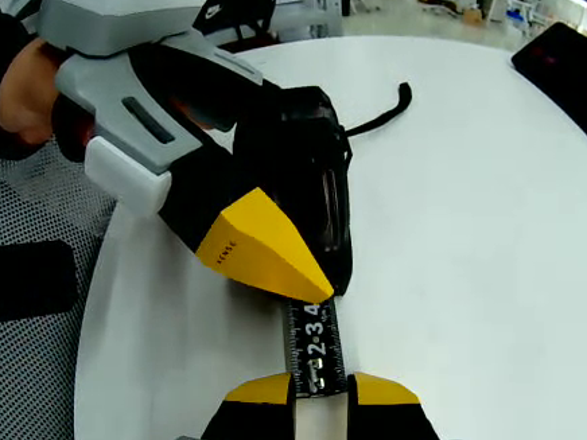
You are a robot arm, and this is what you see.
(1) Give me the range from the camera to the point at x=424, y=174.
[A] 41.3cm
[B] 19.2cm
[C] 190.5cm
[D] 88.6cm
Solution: [B]
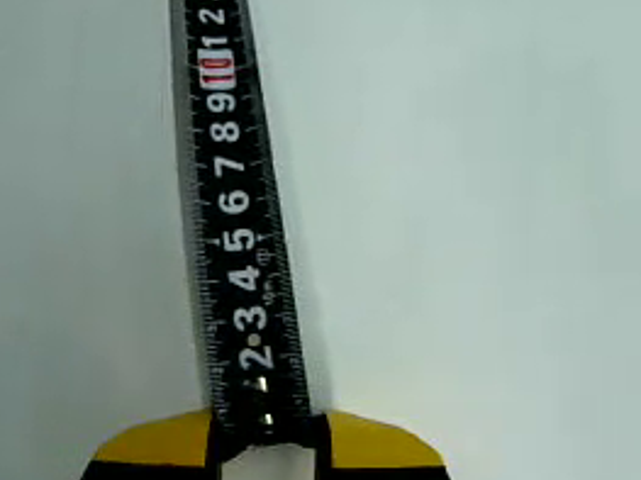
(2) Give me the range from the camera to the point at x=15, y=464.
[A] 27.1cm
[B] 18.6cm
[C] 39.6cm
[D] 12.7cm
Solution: [D]
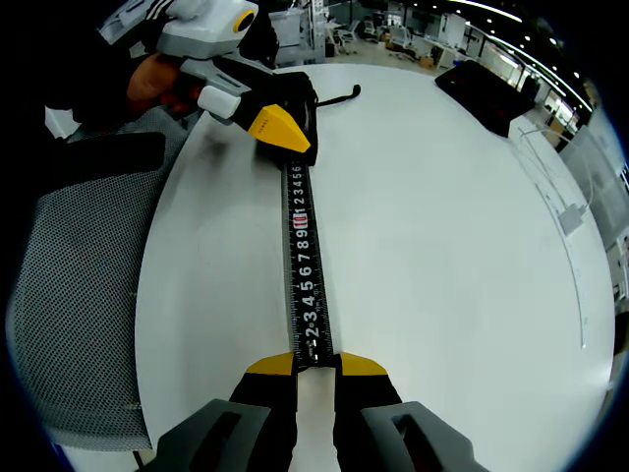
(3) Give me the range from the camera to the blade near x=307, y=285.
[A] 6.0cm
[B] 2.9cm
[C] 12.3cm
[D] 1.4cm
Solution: [C]
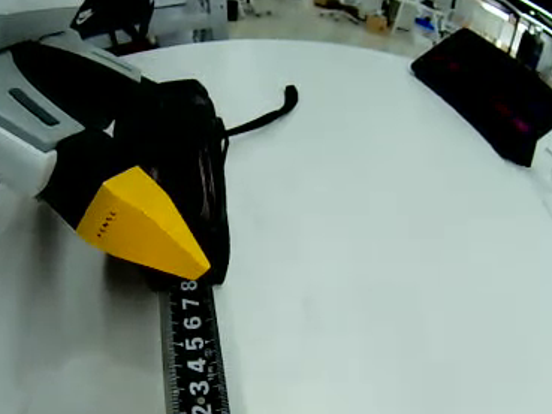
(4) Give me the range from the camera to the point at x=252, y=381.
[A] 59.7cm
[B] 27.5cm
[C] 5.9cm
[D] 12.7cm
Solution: [D]
